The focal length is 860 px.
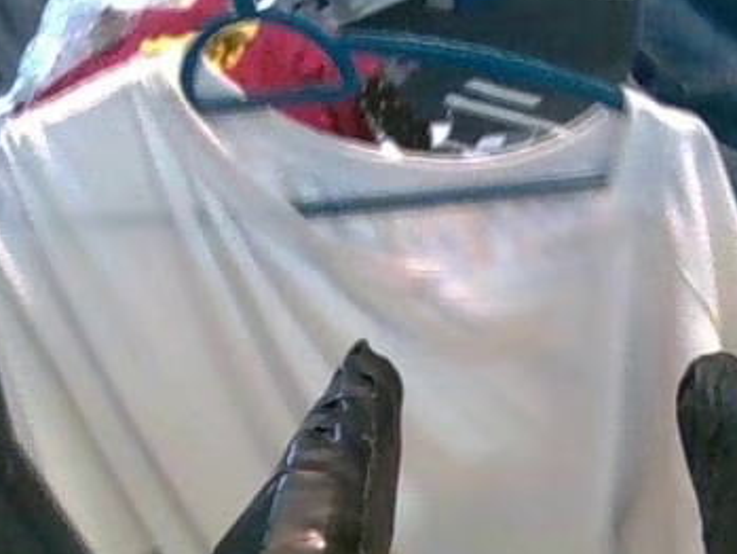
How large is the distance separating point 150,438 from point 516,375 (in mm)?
185

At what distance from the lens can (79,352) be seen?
412 mm

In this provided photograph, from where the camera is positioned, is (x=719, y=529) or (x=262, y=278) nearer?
(x=719, y=529)

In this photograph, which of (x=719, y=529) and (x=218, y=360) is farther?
(x=218, y=360)

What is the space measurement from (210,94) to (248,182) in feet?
0.148

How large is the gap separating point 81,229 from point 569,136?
225 millimetres

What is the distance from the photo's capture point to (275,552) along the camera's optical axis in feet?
0.230

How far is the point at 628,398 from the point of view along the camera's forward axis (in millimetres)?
419

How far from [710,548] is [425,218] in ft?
1.042

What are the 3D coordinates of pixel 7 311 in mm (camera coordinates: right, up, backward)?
(-163, -16, -403)

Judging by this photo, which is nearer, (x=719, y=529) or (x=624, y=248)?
(x=719, y=529)

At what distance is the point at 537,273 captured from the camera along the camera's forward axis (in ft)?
1.327

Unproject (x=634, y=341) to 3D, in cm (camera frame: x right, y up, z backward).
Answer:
(13.0, -3.1, -40.6)

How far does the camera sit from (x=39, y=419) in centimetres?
41.0

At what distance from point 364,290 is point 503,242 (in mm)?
70

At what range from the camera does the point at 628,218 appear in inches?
15.21

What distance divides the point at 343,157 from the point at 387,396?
293mm

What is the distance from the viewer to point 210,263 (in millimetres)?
407

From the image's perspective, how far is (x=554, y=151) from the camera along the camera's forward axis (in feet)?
1.247

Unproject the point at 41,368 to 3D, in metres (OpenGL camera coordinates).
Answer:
(-0.152, -0.043, -0.411)

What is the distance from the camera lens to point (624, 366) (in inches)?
16.26
